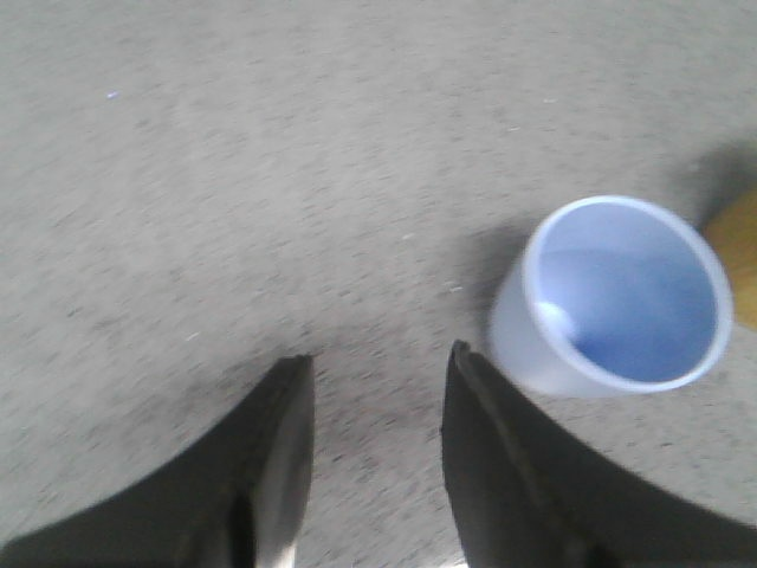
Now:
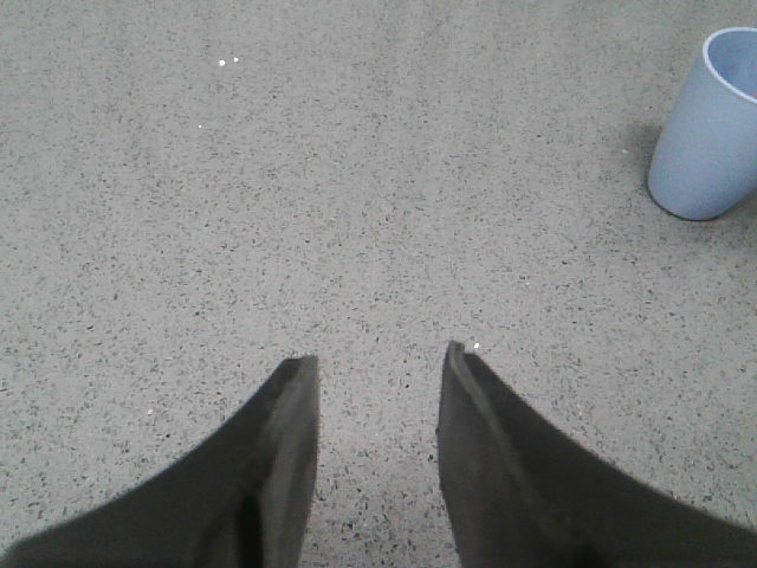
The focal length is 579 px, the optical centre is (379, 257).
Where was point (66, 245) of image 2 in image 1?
out of view
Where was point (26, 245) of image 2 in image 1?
out of view
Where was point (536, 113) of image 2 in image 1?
[337, 249]
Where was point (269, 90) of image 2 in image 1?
out of view
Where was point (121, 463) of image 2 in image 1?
out of view
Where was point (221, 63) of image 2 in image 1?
out of view
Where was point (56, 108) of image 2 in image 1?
out of view
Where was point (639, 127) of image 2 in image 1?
[471, 239]
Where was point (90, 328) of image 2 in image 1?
out of view
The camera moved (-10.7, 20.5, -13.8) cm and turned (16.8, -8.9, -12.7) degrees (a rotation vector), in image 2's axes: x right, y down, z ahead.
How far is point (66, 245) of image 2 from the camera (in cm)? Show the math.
In image 1: out of view, so can't triangulate
Depth ≈ 35.7 cm
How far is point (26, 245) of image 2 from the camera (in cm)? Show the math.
In image 1: out of view, so can't triangulate
Depth ≈ 35.5 cm
